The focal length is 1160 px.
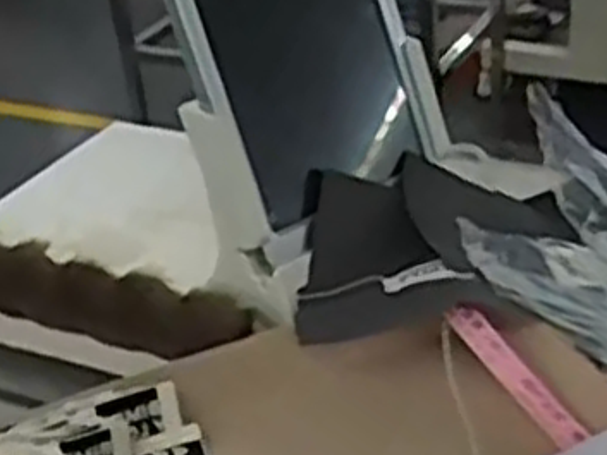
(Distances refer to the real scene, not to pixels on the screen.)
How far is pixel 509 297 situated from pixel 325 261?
11.7 cm

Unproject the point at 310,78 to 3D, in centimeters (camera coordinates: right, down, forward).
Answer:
(0.4, -9.0, 70.5)

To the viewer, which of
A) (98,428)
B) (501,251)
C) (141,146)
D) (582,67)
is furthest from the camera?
(582,67)

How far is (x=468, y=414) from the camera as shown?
22.70 inches

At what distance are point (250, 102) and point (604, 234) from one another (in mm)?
219

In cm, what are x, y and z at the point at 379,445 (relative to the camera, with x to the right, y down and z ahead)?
(3.8, 10.9, 57.5)

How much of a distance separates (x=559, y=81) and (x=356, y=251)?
2322 millimetres

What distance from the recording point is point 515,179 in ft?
2.625

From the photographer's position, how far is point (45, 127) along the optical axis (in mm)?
2864

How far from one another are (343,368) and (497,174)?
0.259m

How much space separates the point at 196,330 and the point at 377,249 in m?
0.114

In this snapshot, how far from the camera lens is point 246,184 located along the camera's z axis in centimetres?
66.2

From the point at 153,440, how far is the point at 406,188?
0.738ft

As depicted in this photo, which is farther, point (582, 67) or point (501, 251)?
point (582, 67)

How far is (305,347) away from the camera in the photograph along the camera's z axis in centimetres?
59.5

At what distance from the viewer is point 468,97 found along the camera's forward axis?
2.810 m

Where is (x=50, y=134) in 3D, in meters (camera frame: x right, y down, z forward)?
(-0.605, -0.222, 2.859)

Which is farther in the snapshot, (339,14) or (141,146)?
(141,146)

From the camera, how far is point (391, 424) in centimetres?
58.0

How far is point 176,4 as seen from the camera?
637 millimetres

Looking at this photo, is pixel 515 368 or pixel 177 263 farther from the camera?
pixel 177 263

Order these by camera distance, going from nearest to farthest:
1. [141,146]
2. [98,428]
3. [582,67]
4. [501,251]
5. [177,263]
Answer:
[98,428]
[501,251]
[177,263]
[141,146]
[582,67]

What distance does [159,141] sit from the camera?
938 mm
